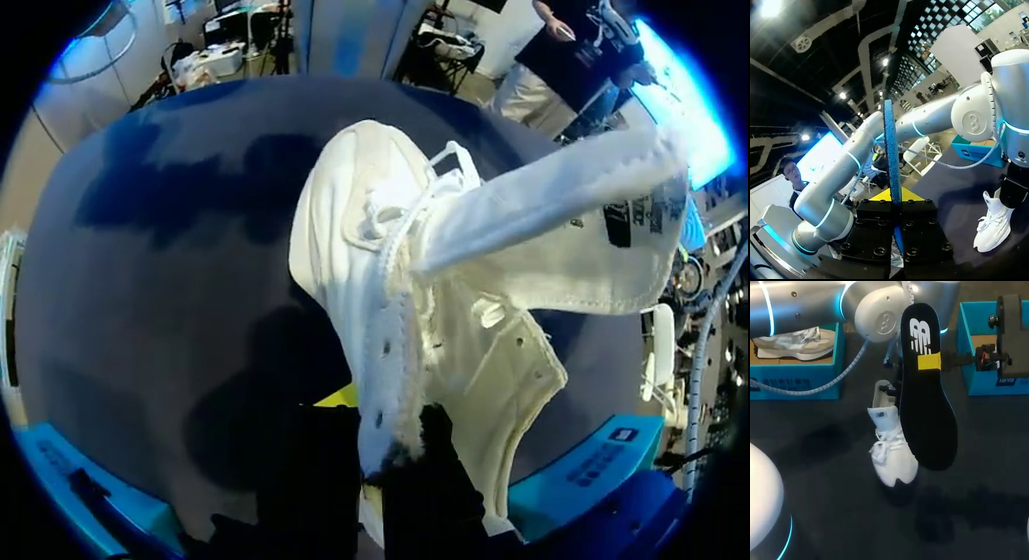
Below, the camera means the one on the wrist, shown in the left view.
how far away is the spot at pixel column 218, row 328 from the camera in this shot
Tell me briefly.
The spot at pixel column 218, row 328 appears at a camera distance of 19.4 centimeters.
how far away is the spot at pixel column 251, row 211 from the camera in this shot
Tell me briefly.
The spot at pixel column 251, row 211 appears at a camera distance of 22.6 centimeters.
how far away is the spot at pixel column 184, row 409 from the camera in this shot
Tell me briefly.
The spot at pixel column 184, row 409 appears at a camera distance of 16.6 centimeters.
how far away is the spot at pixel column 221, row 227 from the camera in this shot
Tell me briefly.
The spot at pixel column 221, row 227 appears at a camera distance of 21.5 centimeters.
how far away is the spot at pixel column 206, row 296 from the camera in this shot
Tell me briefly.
The spot at pixel column 206, row 296 appears at a camera distance of 19.8 centimeters.
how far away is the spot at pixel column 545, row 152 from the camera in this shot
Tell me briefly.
The spot at pixel column 545, row 152 appears at a camera distance of 38.0 centimeters.
